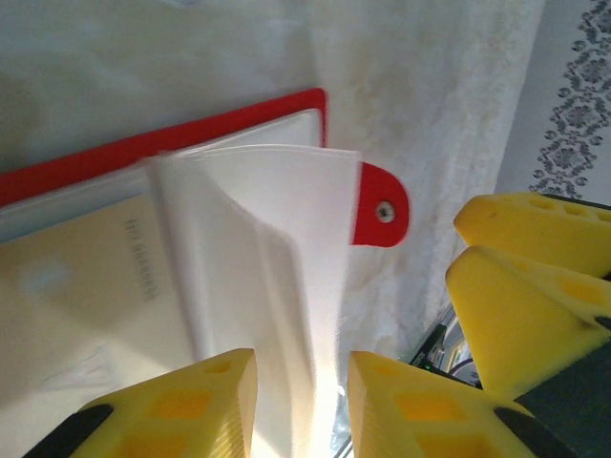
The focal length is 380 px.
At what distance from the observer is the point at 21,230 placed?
7.9 cm

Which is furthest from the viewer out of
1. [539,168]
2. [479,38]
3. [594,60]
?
[539,168]

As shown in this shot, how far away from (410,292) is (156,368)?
27.7 cm

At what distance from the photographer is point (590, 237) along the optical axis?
0.442 feet

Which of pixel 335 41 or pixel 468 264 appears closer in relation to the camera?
pixel 468 264

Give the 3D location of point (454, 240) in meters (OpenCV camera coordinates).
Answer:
(0.178, 0.010, 0.428)

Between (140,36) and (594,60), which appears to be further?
(594,60)

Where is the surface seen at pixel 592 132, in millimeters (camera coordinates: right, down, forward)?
(405, -138, 512)

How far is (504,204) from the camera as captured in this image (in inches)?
5.62

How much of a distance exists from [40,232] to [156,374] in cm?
5.5

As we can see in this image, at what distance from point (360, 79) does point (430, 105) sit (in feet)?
0.33

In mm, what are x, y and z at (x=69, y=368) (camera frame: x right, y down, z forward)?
(-56, 33, 90)

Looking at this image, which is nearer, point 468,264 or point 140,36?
point 140,36

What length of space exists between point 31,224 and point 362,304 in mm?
212

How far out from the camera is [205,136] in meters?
0.11

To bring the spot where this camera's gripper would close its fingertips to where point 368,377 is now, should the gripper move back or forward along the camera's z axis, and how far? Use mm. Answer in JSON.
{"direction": "back", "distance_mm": 19}

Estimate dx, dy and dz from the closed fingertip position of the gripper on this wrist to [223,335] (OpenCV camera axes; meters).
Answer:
(-0.027, 0.001, 0.035)

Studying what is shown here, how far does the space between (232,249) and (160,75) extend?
54 millimetres

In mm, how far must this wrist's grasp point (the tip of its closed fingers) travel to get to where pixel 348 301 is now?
148

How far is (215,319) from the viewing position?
0.13 metres

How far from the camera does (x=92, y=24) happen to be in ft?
0.27

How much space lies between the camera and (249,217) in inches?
4.89

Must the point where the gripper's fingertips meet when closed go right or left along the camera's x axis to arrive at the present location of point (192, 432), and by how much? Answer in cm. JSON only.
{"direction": "left", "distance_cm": 1.7}

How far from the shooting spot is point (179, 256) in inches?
4.28

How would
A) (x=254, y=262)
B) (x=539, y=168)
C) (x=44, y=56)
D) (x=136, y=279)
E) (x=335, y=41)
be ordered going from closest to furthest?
(x=44, y=56), (x=136, y=279), (x=254, y=262), (x=335, y=41), (x=539, y=168)

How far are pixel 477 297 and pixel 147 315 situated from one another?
0.09 metres

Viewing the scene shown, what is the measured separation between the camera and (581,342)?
0.08 meters
